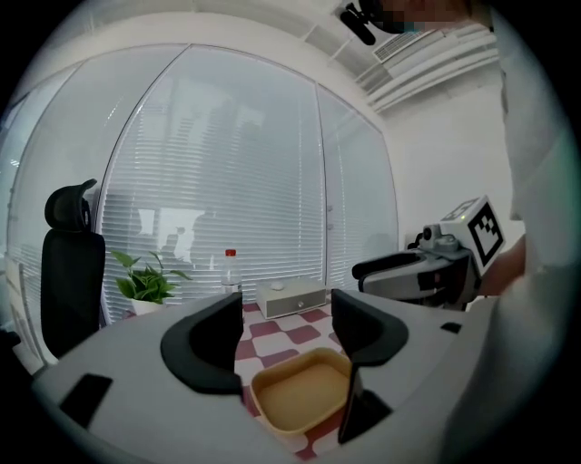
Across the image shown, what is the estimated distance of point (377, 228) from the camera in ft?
3.426

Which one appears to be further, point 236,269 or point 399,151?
point 399,151

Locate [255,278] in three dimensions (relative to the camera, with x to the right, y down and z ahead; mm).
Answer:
(-143, 216, 571)

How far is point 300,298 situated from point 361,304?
1.424ft

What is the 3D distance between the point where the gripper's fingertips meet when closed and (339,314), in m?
0.042

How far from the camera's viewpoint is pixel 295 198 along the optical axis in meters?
0.693

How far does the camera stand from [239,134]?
568mm

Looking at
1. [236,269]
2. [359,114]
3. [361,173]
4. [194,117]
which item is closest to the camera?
[236,269]

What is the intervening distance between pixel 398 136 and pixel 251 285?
2.348m

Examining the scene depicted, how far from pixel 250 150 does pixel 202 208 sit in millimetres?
350

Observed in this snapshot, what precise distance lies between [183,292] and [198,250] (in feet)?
0.582

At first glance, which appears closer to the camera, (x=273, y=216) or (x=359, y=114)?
(x=273, y=216)

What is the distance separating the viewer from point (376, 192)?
3.564ft

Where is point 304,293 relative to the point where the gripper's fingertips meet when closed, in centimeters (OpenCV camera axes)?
(5.0, 17.3, 34.5)

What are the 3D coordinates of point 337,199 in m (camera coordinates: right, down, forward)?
(0.312, -0.189, 0.833)

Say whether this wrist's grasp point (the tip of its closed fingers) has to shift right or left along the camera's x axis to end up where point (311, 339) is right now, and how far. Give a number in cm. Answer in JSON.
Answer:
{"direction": "right", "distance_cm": 5.2}

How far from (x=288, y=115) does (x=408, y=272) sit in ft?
3.187

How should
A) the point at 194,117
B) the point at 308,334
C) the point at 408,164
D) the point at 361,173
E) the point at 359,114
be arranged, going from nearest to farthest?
the point at 308,334 → the point at 194,117 → the point at 361,173 → the point at 359,114 → the point at 408,164

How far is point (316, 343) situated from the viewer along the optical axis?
27.2 cm

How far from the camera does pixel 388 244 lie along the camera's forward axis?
1.144m

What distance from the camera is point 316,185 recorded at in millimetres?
765

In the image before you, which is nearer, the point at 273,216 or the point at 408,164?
the point at 273,216

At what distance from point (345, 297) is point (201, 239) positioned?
55.5 centimetres

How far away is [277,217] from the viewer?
641 millimetres

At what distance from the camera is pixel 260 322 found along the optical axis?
1.223 ft

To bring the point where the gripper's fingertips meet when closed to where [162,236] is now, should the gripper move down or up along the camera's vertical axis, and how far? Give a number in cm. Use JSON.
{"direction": "up", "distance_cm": 2.8}

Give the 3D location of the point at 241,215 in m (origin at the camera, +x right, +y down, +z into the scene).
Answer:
(-0.201, -0.061, 0.564)
